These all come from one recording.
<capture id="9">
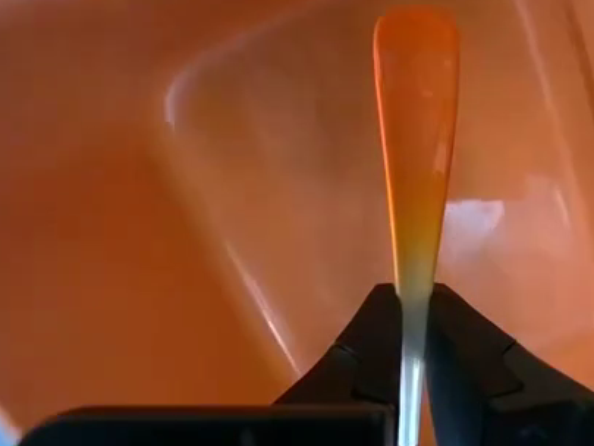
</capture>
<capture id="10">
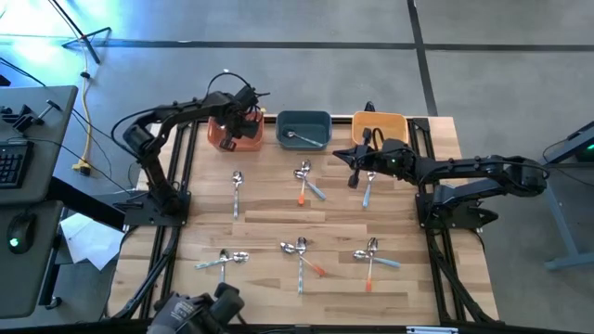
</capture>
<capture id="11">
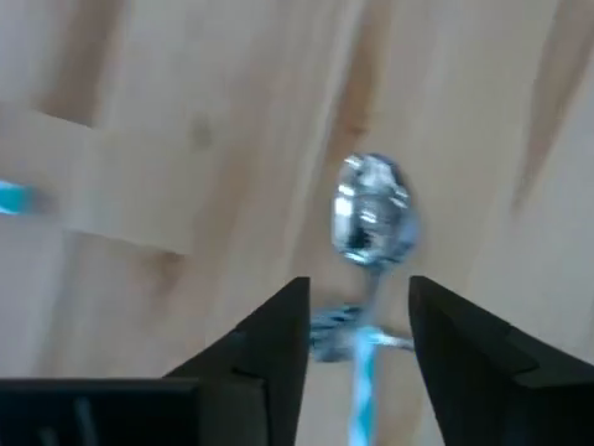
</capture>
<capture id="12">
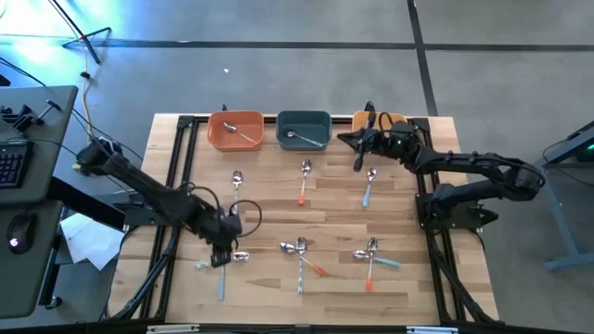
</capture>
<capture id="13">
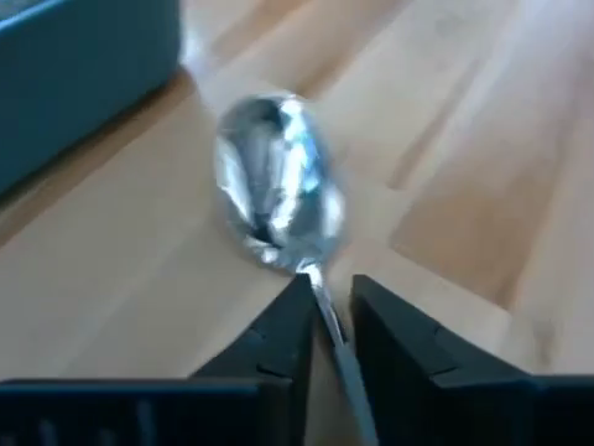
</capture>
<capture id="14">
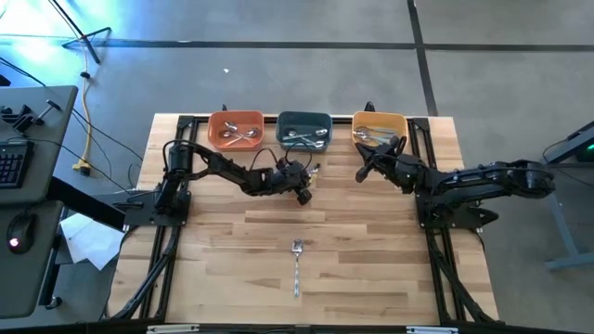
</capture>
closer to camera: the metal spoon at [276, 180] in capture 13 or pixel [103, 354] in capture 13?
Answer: pixel [103, 354] in capture 13
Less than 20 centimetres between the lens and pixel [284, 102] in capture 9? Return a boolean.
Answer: True
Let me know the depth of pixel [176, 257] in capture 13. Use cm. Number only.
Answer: 11.9
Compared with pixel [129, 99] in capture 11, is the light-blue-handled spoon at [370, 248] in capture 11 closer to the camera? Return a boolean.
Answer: False
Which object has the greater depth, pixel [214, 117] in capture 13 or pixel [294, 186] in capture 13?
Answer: pixel [214, 117] in capture 13
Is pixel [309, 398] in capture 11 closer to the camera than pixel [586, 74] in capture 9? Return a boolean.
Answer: False
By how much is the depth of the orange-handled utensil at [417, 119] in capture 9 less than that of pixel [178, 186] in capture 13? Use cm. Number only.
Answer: 3.9
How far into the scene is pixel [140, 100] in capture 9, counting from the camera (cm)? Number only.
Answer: 14.4
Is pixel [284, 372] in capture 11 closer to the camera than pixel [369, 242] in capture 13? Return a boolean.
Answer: True
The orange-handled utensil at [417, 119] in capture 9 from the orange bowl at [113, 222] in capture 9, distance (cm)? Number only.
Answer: 8.6
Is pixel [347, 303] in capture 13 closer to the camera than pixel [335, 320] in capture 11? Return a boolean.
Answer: True
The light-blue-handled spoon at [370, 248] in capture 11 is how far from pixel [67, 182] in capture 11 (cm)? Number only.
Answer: 12.4
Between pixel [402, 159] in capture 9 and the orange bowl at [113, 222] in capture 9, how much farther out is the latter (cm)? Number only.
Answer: 4.0
